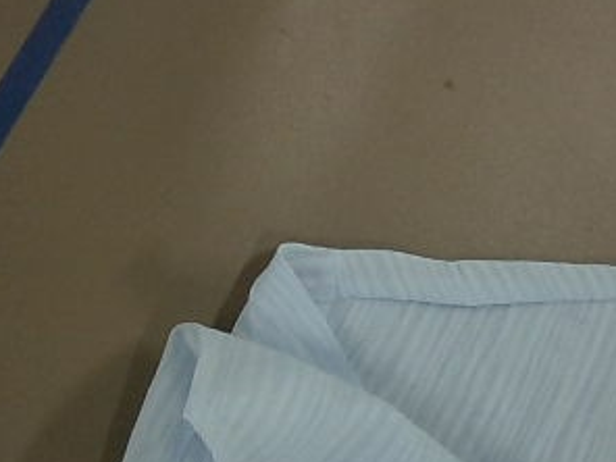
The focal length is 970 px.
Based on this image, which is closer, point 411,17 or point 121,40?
point 121,40

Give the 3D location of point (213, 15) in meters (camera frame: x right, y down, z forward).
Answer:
(-0.031, -0.069, 0.315)

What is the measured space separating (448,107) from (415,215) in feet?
0.133

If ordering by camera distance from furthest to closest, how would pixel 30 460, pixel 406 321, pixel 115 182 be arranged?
pixel 406 321 > pixel 115 182 > pixel 30 460

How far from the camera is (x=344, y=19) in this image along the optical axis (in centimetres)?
32.9

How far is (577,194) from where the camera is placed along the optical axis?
345 mm

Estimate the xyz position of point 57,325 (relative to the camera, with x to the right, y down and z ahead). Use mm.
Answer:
(-74, 28, 283)

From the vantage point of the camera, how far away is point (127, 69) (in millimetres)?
304

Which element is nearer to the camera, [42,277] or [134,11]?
[42,277]

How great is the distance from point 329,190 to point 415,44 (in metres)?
0.061

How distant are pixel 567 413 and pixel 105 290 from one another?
0.527ft

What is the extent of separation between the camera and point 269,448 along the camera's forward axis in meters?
0.282

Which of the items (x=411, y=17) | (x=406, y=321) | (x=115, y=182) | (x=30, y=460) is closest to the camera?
(x=30, y=460)

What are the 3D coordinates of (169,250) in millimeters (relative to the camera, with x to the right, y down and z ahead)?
(-43, 6, 297)

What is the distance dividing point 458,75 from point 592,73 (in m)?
0.054

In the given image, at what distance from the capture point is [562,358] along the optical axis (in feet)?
1.086

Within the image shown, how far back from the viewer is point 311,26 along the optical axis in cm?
32.5

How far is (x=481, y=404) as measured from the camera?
0.320 m

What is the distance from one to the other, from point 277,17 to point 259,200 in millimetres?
62

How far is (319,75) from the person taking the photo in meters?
0.323

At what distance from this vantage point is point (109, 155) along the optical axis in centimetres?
29.7

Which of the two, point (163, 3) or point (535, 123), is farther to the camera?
point (535, 123)

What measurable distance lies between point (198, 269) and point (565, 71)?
153mm
